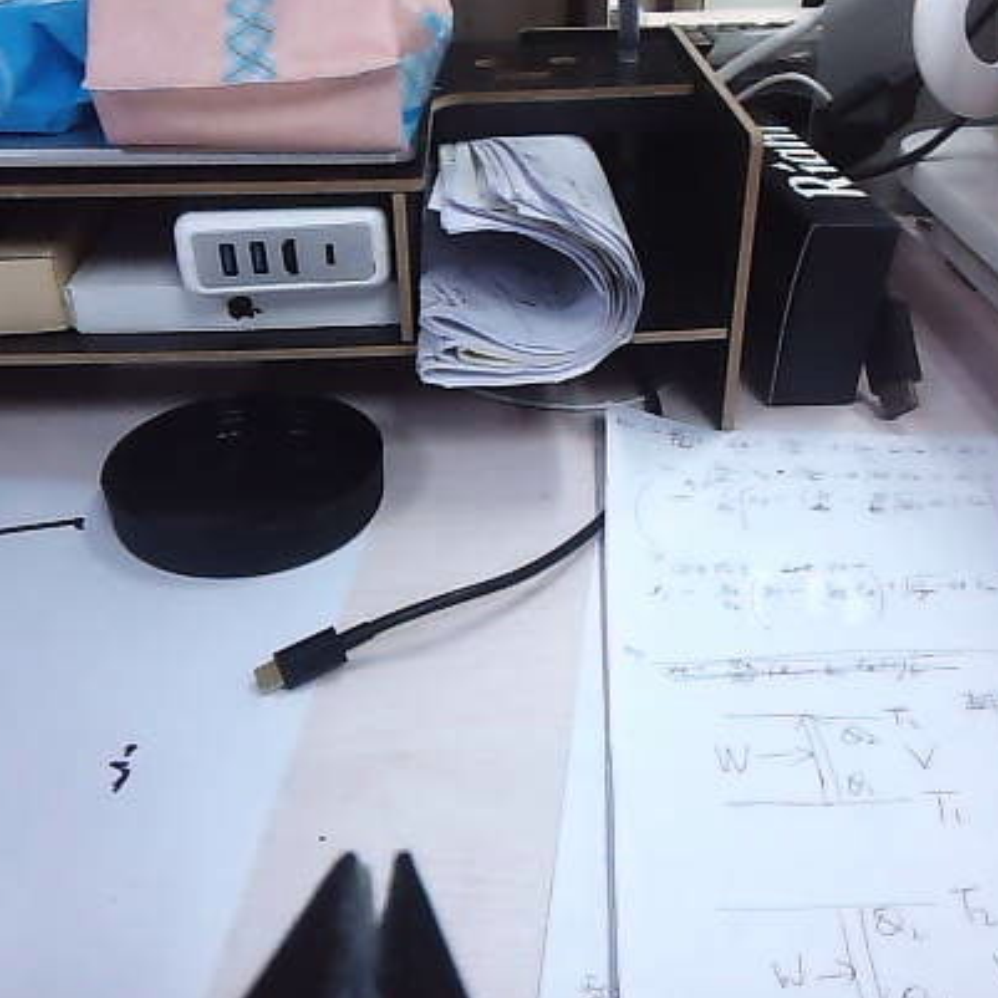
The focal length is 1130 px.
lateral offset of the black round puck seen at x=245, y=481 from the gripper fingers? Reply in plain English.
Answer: The left/right displacement of the black round puck seen at x=245, y=481 relative to the tool tip is 8.4 cm left.
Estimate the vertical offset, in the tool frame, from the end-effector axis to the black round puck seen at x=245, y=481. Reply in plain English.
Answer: The up/down offset of the black round puck seen at x=245, y=481 from the tool axis, in gripper coordinates, is 14.7 cm down.
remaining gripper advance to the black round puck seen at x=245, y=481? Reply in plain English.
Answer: The gripper's remaining advance to be level with the black round puck seen at x=245, y=481 is 27.1 cm.
